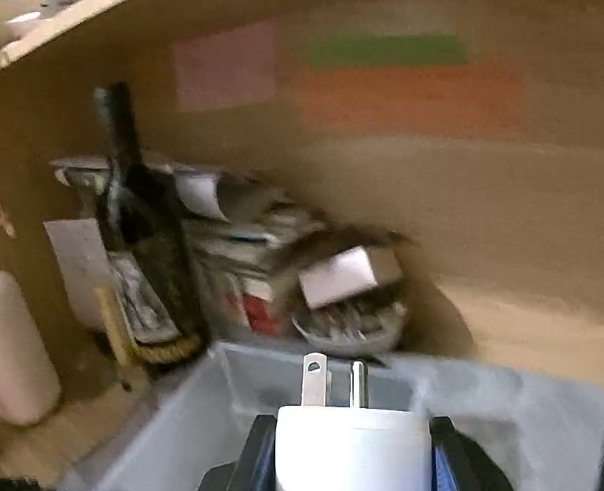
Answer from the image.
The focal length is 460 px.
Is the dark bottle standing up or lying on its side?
The dark bottle is standing up.
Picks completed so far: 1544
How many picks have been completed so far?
So far, 1544 picks have been completed.
Is the white plug adapter near (353, 469) or is point (455, 31) the farther one from the camera?
point (455, 31)
How much more remote from the camera is point (381, 252) than point (167, 429) in cm? Digits only.
14.2
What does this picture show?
A gripper holds a white plug with metal prongs over a grey bin, with a dark bottle and a cluttered pile of items against a wooden panel behind it.
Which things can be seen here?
White plug, gripper, grey bin, dark bottle, small bowl, colored paper, assorted clutter
